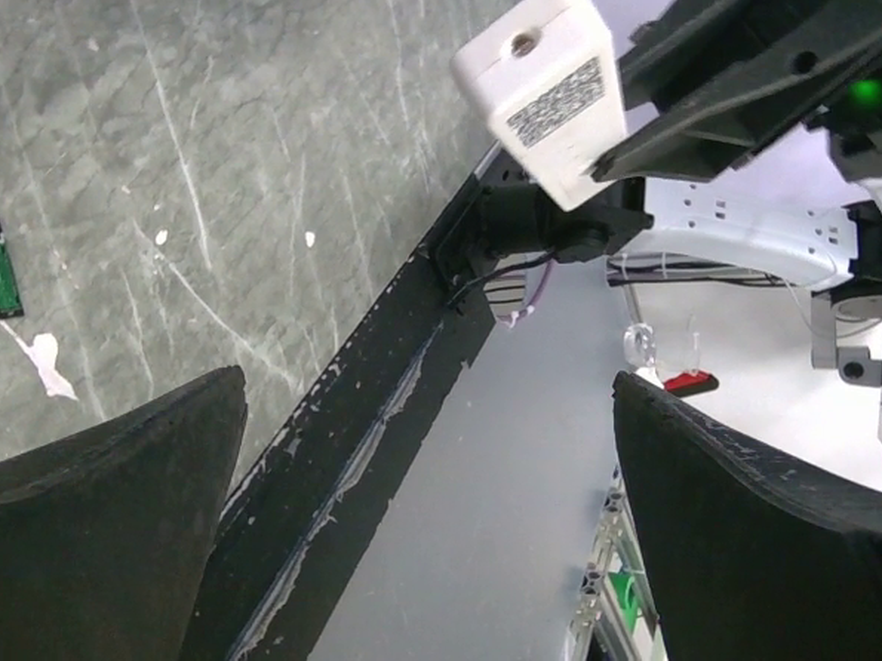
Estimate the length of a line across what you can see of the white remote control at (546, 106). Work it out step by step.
Real size ~ 3.3 cm
Opposite edges: (500, 142), (614, 55)
Size in pixels = sqrt((614 - 500)**2 + (142 - 55)**2) = 143 px
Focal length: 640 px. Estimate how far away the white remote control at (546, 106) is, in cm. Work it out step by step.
Depth = focal length * real size / size in pixels = 640 * 3.3 / 143 = 14.8 cm
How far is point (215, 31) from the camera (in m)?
0.361
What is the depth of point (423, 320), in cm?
51.9
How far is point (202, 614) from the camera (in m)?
0.338
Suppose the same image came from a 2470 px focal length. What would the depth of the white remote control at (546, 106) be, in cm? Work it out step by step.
Depth = focal length * real size / size in pixels = 2470 * 3.3 / 143 = 57.0 cm
